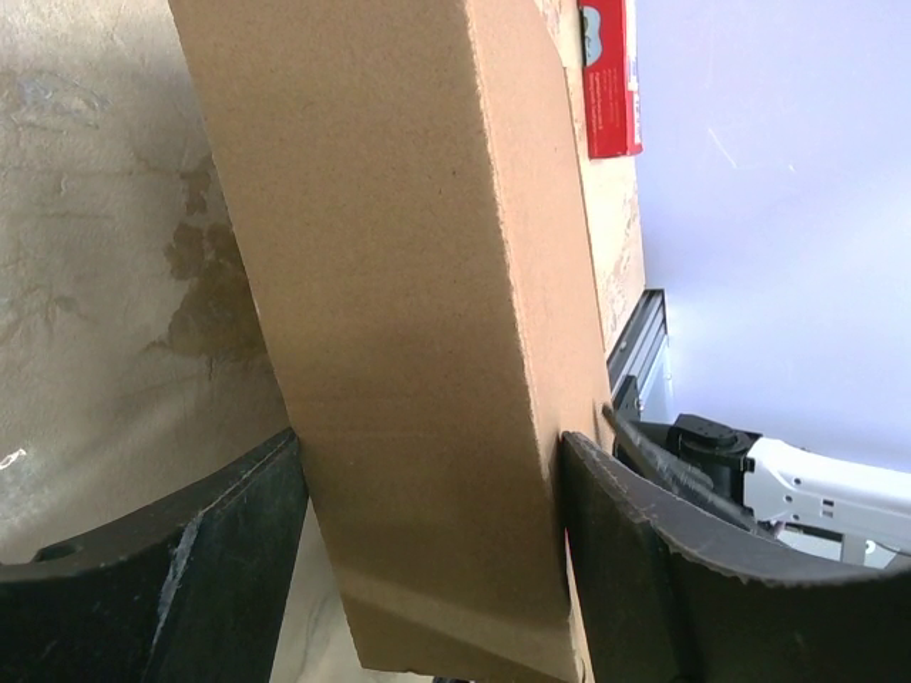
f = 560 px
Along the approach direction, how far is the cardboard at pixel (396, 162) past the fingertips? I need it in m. Around 0.011 m to go.
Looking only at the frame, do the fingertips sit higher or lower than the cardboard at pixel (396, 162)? In the frame, the fingertips appear lower than the cardboard at pixel (396, 162).
